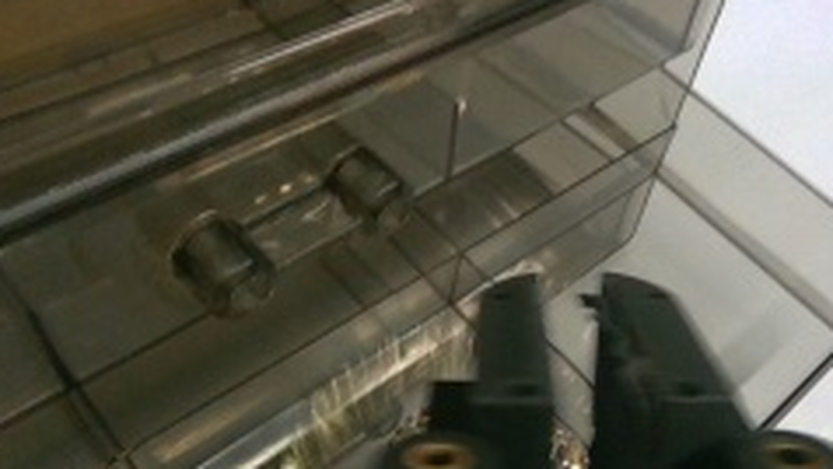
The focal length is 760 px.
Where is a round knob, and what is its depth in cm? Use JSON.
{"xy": [218, 253], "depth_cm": 10.3}
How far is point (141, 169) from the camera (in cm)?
9.1
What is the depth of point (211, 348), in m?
0.124
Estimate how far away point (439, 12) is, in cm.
11.6
